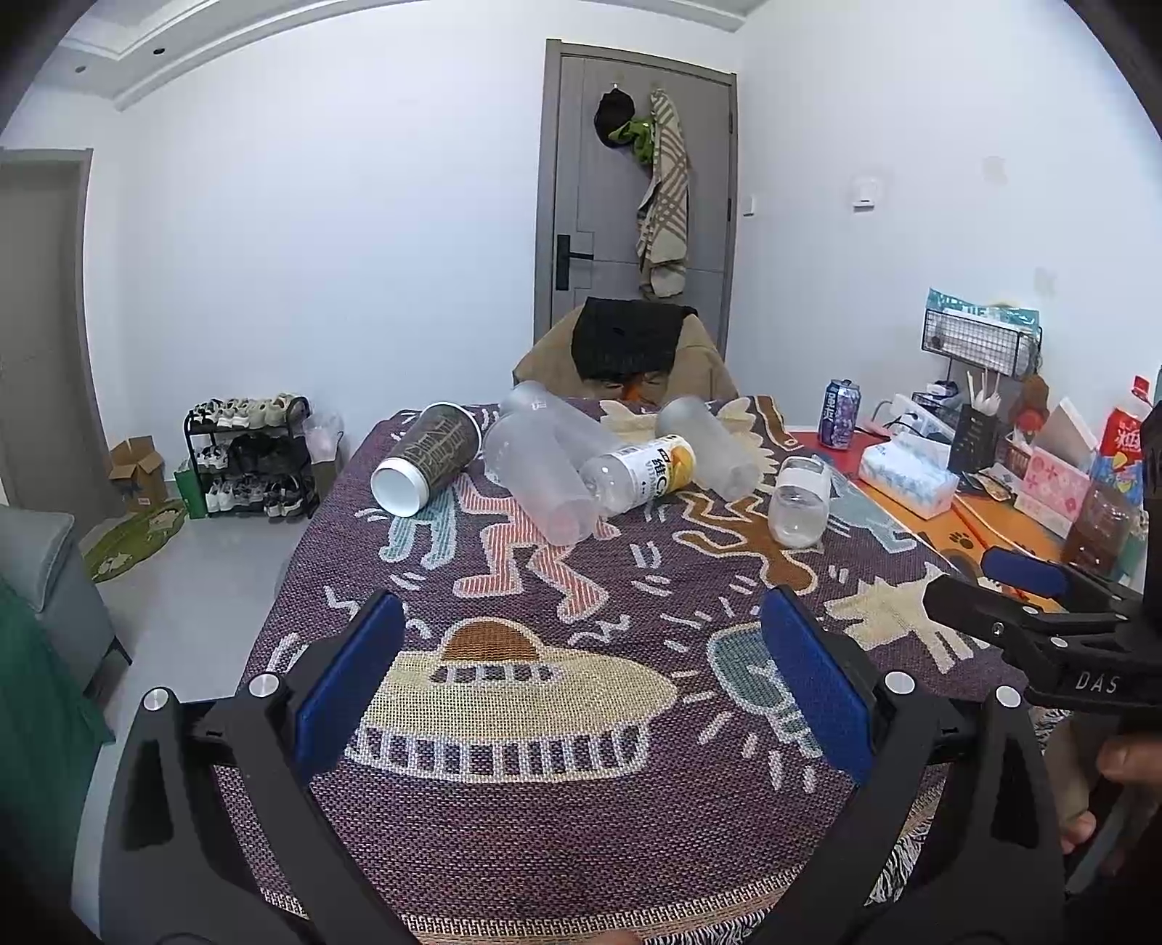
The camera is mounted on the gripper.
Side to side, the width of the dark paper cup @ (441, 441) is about 7.0cm.
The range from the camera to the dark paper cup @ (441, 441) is 47.0cm.
